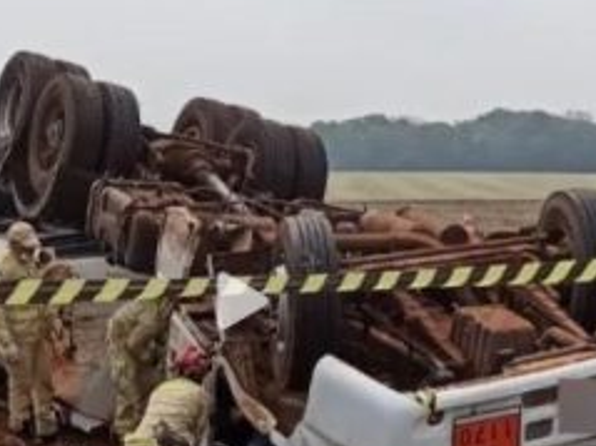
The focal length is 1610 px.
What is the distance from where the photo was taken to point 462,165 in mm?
71601

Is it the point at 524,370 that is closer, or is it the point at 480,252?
the point at 524,370

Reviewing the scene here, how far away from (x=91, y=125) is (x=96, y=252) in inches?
29.1

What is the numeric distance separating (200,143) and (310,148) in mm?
932

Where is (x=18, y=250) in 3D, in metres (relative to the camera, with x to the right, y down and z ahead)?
(-1.47, 0.14, 8.42)

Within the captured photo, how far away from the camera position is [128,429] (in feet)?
25.0

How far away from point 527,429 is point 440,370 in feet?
2.36

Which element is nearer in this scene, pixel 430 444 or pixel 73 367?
pixel 430 444

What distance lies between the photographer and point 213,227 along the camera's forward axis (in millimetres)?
7307

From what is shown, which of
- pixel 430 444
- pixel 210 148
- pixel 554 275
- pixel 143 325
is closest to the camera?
pixel 430 444

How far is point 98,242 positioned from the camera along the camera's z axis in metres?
8.58

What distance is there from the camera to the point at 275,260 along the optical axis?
676 centimetres

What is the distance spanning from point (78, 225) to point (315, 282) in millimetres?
3433

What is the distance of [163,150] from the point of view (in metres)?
9.22

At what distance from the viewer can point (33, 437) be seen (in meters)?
8.44

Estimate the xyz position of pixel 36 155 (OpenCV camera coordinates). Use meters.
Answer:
(-1.54, -0.40, 9.45)

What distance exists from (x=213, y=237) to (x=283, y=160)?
2701mm

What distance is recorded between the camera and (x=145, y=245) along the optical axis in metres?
7.82

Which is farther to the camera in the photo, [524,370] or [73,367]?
[73,367]

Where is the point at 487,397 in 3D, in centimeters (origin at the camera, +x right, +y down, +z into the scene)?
(64, 59, 545)

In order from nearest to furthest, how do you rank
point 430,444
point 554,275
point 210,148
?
point 430,444 → point 554,275 → point 210,148

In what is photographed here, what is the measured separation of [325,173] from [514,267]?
3.91 metres

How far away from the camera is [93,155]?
352 inches
